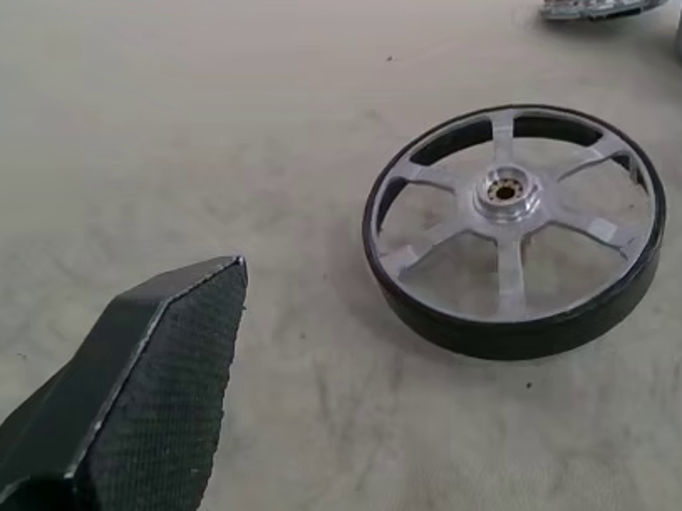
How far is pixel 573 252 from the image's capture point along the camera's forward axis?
205 millimetres

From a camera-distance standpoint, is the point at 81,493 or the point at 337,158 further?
the point at 337,158

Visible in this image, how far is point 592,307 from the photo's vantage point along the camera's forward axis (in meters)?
0.161

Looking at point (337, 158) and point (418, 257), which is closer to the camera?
point (418, 257)

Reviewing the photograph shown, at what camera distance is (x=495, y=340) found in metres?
0.167

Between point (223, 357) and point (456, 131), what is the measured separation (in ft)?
0.459

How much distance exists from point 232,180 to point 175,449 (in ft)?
0.643

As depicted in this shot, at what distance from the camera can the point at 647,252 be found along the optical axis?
168mm

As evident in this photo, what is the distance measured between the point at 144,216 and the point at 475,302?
129 mm

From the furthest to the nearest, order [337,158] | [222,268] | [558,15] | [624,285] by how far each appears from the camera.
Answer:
1. [558,15]
2. [337,158]
3. [624,285]
4. [222,268]

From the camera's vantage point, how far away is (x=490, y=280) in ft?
0.645

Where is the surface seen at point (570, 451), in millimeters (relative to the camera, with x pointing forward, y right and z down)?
(154, 54, 47)

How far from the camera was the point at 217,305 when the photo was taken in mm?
94

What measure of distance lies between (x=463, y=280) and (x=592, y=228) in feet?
0.139

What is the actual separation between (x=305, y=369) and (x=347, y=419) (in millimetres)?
21

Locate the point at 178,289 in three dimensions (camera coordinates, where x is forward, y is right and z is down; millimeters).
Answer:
(82, -19, 4)

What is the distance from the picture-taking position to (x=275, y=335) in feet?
0.633

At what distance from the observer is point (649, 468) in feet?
0.487

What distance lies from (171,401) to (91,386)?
1.2 centimetres

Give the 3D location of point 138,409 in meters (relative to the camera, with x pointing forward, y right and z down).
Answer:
(0.069, -0.020, 0.015)

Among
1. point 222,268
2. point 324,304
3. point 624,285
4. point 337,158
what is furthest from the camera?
point 337,158

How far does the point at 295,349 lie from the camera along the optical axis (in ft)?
0.620

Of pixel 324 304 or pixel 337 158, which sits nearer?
pixel 324 304
